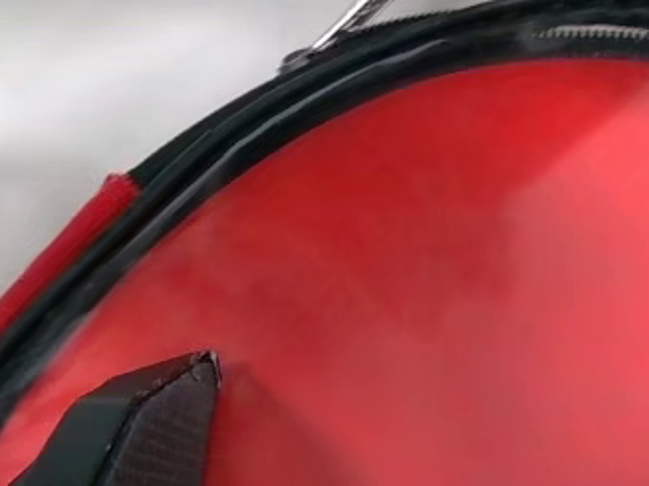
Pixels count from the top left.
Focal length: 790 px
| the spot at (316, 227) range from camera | 5 in |
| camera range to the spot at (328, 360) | 4 in |
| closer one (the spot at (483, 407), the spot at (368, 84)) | the spot at (483, 407) |
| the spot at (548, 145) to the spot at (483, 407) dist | 2 in |
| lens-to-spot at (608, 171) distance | 5 in |
